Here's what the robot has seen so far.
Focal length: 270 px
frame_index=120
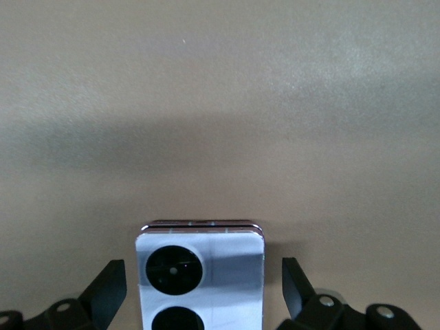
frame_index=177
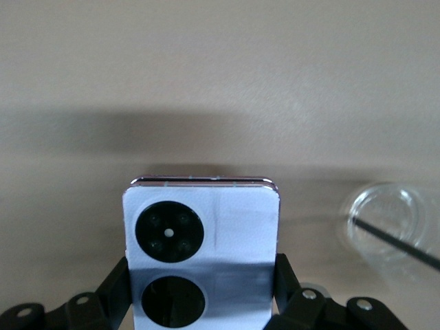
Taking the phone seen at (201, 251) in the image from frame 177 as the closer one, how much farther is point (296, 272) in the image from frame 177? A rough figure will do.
approximately 85 millimeters
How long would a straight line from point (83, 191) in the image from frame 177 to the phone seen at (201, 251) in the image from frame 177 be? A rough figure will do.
approximately 114 millimeters
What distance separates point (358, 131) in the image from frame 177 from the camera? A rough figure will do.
approximately 195 millimeters
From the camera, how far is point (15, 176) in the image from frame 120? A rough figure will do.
approximately 156 millimeters
